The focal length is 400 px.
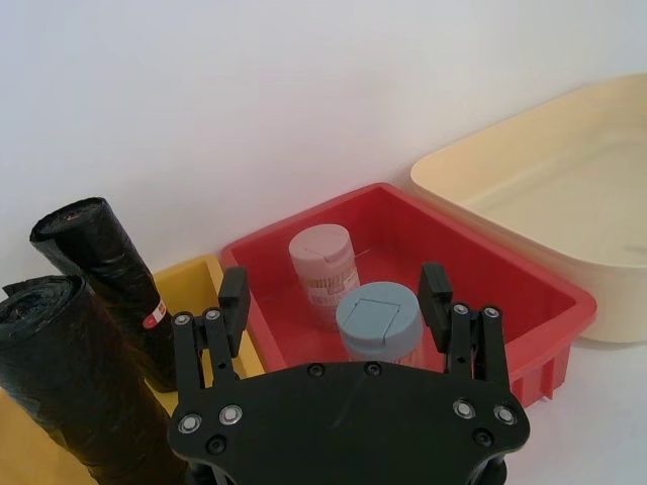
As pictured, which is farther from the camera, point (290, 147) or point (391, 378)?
point (290, 147)

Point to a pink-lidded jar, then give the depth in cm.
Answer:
(324, 265), 31.0 cm

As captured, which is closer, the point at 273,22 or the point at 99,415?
the point at 99,415

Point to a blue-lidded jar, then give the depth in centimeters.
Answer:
(376,321), 23.2 centimeters

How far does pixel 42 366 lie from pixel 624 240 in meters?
0.47

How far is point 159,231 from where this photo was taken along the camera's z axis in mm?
338

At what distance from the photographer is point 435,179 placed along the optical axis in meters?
0.44

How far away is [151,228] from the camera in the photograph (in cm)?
33.4

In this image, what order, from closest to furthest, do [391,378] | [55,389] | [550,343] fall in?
[391,378] < [55,389] < [550,343]

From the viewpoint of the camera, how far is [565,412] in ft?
0.83

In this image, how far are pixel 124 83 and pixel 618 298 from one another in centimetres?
37.2

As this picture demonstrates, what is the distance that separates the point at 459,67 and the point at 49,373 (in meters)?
0.45

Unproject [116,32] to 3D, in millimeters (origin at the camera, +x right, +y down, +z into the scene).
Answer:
(-147, -151, 282)

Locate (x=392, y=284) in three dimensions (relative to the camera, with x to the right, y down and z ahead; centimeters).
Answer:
(4.5, 2.6, 25.6)

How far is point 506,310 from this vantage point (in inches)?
11.31

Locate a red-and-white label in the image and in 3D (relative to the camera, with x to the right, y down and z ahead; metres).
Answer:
(155, 315), at (-0.119, 0.051, 0.283)

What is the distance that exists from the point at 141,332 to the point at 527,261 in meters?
0.27

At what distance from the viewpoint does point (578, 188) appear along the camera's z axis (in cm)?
48.0

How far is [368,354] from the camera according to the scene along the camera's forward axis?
227mm

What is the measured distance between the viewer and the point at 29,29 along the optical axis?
0.852ft
